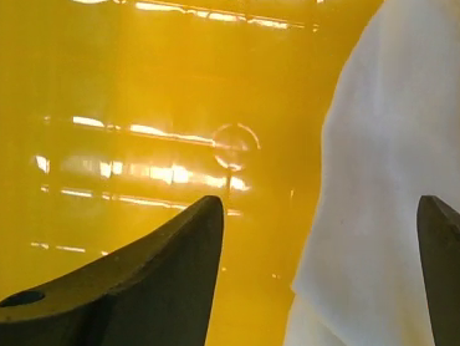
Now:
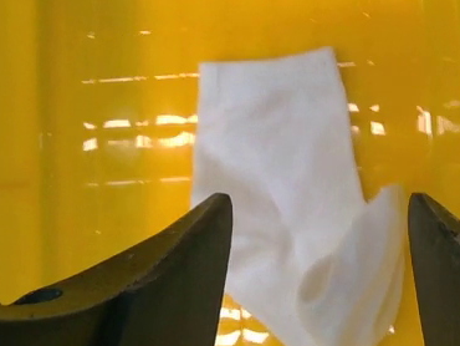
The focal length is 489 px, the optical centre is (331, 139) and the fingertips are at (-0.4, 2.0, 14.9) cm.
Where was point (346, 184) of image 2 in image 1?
[384, 199]
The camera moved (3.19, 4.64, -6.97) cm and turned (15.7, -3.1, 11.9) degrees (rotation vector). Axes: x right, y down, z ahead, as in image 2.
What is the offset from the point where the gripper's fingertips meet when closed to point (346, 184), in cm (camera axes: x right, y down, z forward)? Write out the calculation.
In image 1: (384, 199)
Lens distortion: small
With the camera's turn undone = (384, 199) rotated by (-15.7, 3.1, -11.9) degrees = (443, 327)
Parallax in y = 327 - 184 = 143 px
Pixels from centre = 327 - 139 = 188 px
Depth = (focal length * move down - pixels from centre * move ahead) / parallax = (489 * 4.64 - 188 * (-6.97)) / 143 = (2268.96 - (-1310.36)) / 143 = 3579.32 / 143 = 25.0 cm
Right of the camera = (x - centre x) * depth / focal length = (346 - 331) * 25.0 / 489 = 0.8 cm
Down from the camera = (y - centre y) * depth / focal length = (184 - 139) * 25.0 / 489 = 2.3 cm
Offset = (right, down, depth) - fingertips = (0.8, 2.3, 25.0) - (-0.4, 2.0, 14.9) = (1.2, 0.3, 10.1) cm
Between the fingers? no
